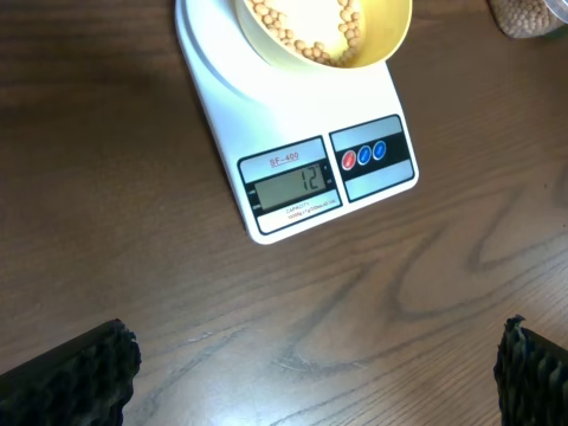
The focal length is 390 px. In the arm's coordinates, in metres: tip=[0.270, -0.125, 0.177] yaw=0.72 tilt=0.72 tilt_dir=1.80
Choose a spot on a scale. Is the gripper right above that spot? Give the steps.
Scale: pixel (310, 134)
Spot straight below the gripper: (214, 301)
Error right in the image ≈ 0.058 m
Error up in the image ≈ 0.121 m
Image right, in the arm's axes = (cos(yaw), sin(yaw)) = (cos(0.72), sin(0.72)) = (0.752, 0.659)
Image up, in the arm's axes = (-sin(yaw), cos(yaw)) = (-0.659, 0.752)
Move = error right × image right + error up × image up = 0.058 × (0.752, 0.659) + 0.121 × (-0.659, 0.752) = (-0.036, 0.129) m
Target = tip + move = (0.270, -0.125) + (-0.036, 0.129) = (0.234, 0.004) m
Distance to move = √((-0.036)² + 0.129²) = 0.134 m
Lined up (within 0.02 m)? 0.134 ≥ 0.02, so no
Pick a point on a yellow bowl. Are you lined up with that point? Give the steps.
Yellow bowl: pixel (379, 33)
Spot straight below the gripper: (214, 301)
Error right in the image ≈ 0.094 m
Error up in the image ≈ 0.188 m
Image right, in the arm's axes = (cos(yaw), sin(yaw)) = (cos(0.72), sin(0.72)) = (0.752, 0.659)
Image up, in the arm's axes = (-sin(yaw), cos(yaw)) = (-0.659, 0.752)
Move = error right × image right + error up × image up = 0.094 × (0.752, 0.659) + 0.188 × (-0.659, 0.752) = (-0.053, 0.203) m
Target = tip + move = (0.270, -0.125) + (-0.053, 0.203) = (0.217, 0.078) m
Distance to move = √((-0.053)² + 0.203²) = 0.210 m
Lined up (within 0.02 m)? 0.210 ≥ 0.02, so no
